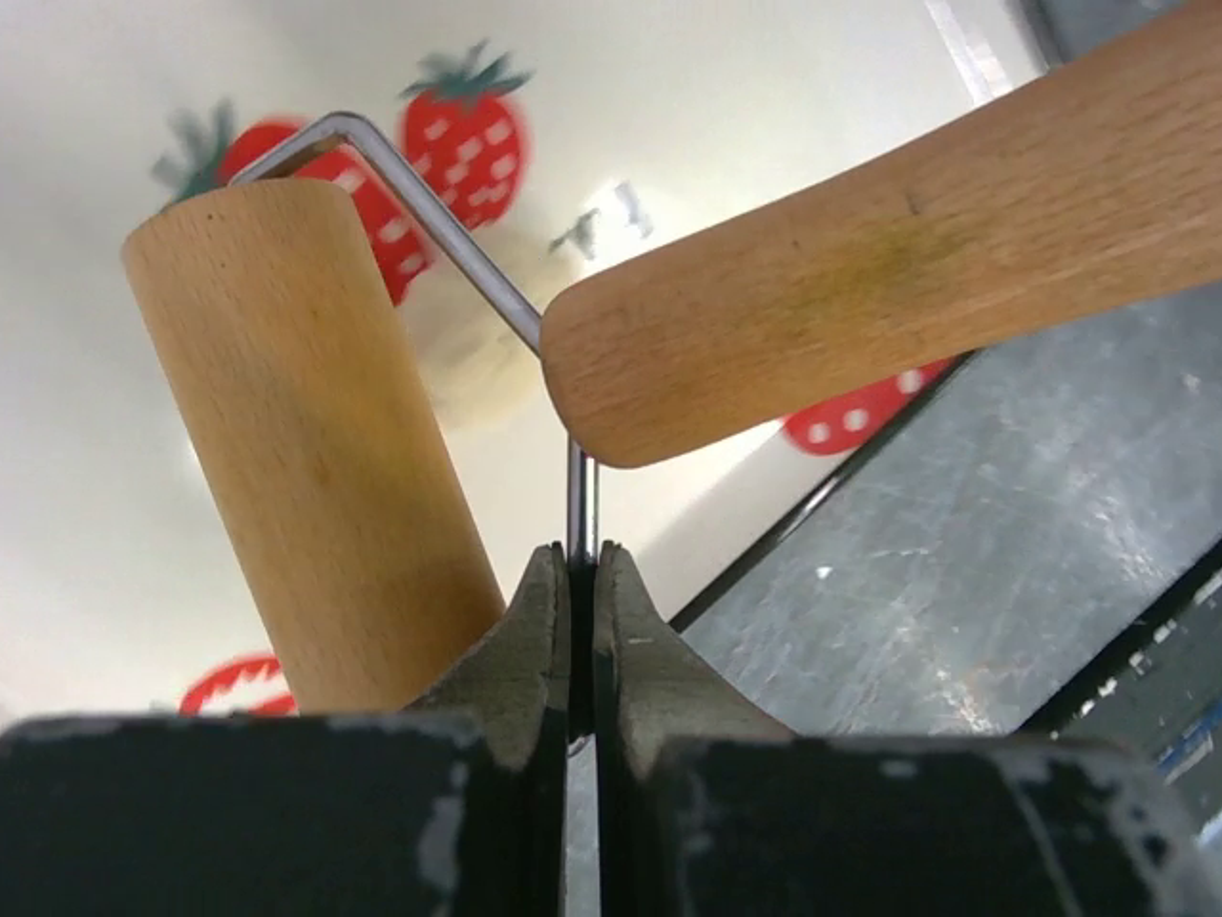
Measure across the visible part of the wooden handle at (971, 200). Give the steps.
True span ≈ 2.5 cm
Opposite edges: (948, 126), (1015, 335)
Span in the image = √((1015 - 948)² + (335 - 126)²) = 219 px
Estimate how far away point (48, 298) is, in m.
0.189
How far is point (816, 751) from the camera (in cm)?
3.3
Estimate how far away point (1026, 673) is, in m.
0.324
